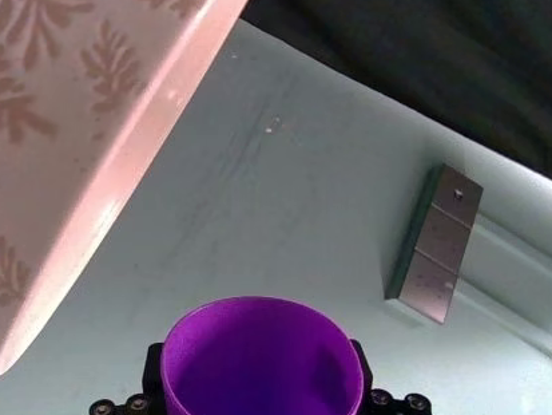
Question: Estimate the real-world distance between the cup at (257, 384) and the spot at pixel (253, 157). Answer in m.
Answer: Approx. 0.698 metres

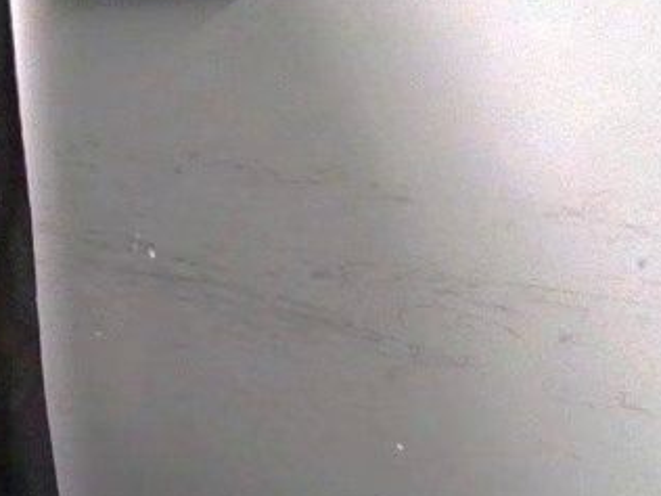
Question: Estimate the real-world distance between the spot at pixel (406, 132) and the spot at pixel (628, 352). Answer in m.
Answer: Approx. 0.261 metres

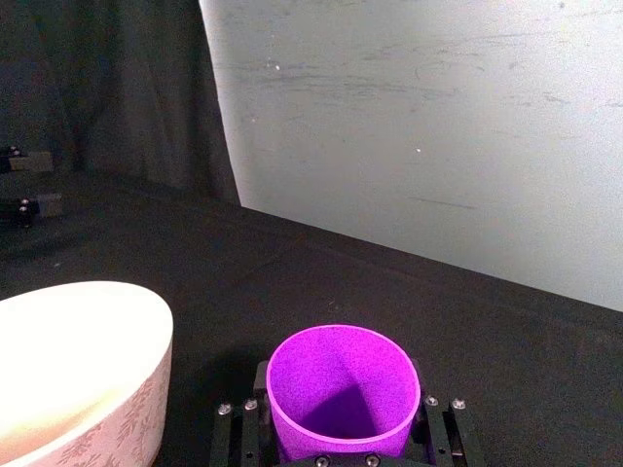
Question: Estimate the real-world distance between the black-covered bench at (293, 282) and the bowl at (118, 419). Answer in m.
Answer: Approx. 0.236 metres

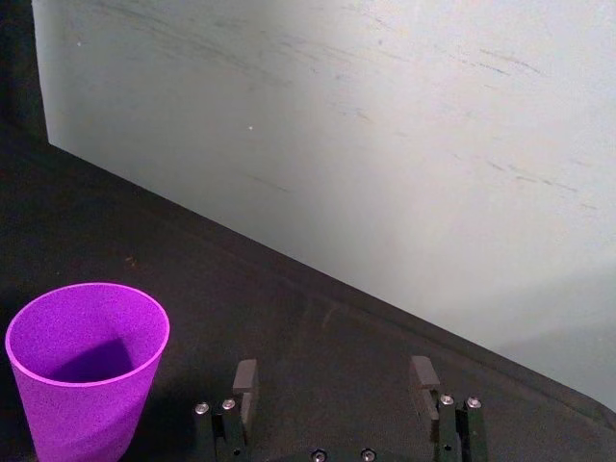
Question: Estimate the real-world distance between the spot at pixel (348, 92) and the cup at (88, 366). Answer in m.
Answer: Approx. 0.561 metres

